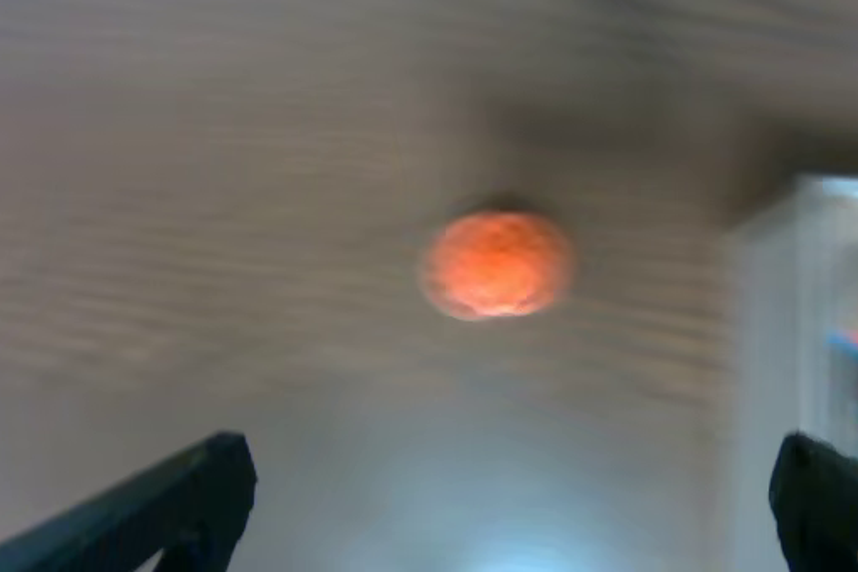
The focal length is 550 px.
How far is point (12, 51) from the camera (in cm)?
32.9
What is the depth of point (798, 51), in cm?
30.5
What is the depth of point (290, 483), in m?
0.286
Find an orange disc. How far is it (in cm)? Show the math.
Location: (497, 259)
Edge pixels: (423, 270), (569, 257)
Apparent size = √((569 - 423)² + (270 - 257)²) = 147 px
Actual size ≈ 7.9 cm
Depth = focal length × actual size / apparent size = 550 × 7.9 / 147 = 29.6 cm
